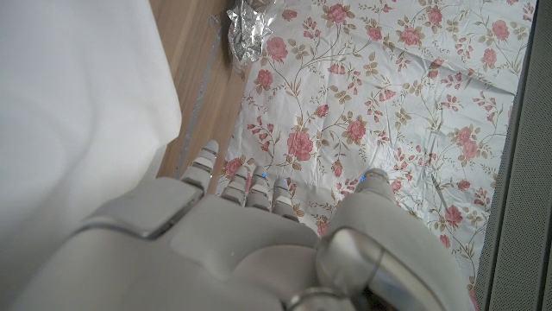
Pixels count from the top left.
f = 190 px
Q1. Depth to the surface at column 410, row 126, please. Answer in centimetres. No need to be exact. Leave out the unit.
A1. 60

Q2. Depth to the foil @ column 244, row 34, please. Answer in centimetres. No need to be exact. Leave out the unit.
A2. 32

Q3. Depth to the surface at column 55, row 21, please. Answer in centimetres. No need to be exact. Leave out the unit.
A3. 8

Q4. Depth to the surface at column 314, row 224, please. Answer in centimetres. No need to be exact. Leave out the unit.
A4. 58

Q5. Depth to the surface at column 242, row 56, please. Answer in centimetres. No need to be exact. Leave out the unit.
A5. 33

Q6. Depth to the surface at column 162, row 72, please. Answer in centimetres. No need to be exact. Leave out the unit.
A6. 15

